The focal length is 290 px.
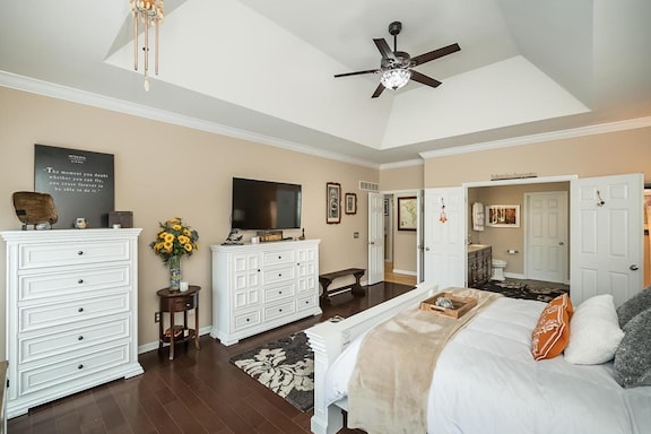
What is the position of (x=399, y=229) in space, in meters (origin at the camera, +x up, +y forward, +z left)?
(-0.34, 7.56, -1.91)

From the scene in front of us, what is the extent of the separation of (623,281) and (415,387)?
3.74 meters

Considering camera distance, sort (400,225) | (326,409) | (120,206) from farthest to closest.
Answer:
(400,225)
(120,206)
(326,409)

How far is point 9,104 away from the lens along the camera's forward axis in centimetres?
249

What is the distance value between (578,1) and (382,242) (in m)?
5.29

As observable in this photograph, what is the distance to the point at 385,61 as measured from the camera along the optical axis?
8.48 ft

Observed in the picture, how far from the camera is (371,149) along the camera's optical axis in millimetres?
5306

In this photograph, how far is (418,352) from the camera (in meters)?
1.70

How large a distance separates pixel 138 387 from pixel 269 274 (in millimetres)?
1802

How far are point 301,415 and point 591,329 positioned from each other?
1.97 m

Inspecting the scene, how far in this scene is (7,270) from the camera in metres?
2.10

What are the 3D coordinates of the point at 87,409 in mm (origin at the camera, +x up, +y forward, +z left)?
(-1527, 2203, 1887)

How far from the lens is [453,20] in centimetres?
289

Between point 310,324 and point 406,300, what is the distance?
5.86ft

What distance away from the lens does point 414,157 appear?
6046mm

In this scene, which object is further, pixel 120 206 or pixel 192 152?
pixel 192 152

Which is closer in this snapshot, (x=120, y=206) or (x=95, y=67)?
(x=95, y=67)

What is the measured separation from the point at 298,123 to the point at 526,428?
356 centimetres

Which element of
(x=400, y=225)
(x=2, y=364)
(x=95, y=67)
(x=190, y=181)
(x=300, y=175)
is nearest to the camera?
(x=2, y=364)

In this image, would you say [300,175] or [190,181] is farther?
[300,175]

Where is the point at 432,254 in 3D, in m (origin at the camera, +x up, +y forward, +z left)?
(-0.71, 5.45, -1.99)

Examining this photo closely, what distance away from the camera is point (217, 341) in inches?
136

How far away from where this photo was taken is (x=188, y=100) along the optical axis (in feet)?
9.94
